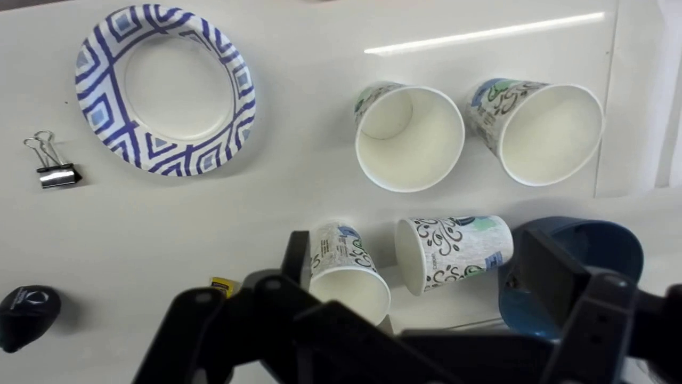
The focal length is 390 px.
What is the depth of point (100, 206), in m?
0.425
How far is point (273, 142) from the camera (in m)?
0.416
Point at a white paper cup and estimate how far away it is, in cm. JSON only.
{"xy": [344, 263], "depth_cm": 37.9}
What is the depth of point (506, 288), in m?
0.524
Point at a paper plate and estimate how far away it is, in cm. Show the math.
Location: (164, 86)
Opposite edges: (116, 153), (214, 27)
Size in pixels = √((214 − 116)² + (153 − 27)²) = 160 px
Real size ≈ 15.0 cm
Depth = focal length × real size / size in pixels = 390 × 15.0 / 160 = 36.6 cm
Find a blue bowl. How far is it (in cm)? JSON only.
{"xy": [602, 244], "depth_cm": 48.9}
